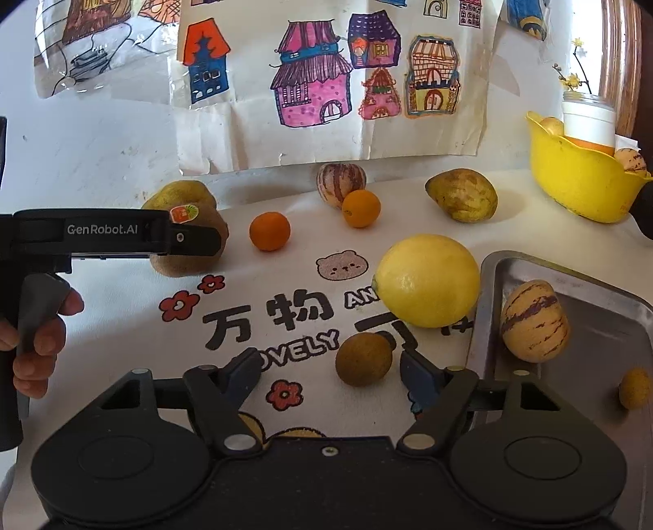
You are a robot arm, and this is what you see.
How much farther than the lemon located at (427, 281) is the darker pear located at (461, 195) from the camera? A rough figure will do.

9 centimeters

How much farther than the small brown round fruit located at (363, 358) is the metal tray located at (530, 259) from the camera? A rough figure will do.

7 centimeters

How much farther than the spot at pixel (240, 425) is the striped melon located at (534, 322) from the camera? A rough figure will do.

7 centimeters

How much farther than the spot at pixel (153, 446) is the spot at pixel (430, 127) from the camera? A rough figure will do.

26 centimeters

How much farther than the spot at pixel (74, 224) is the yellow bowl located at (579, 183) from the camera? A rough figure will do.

16 centimeters

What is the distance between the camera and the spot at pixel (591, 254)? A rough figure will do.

24 centimeters

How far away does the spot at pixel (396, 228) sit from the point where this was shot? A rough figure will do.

27 centimeters

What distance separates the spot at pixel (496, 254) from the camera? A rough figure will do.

22 centimeters

